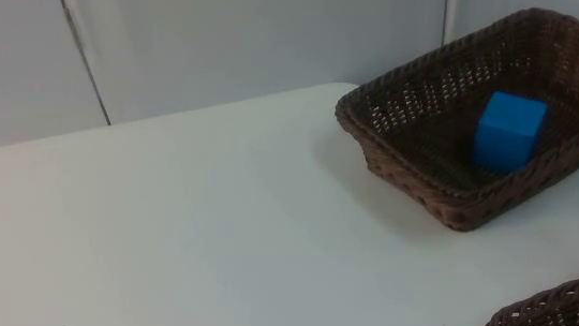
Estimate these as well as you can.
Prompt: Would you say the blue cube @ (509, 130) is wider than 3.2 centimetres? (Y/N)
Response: Y

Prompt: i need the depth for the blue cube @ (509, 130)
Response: around 58.4 centimetres

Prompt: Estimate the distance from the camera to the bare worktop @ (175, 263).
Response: around 59.9 centimetres

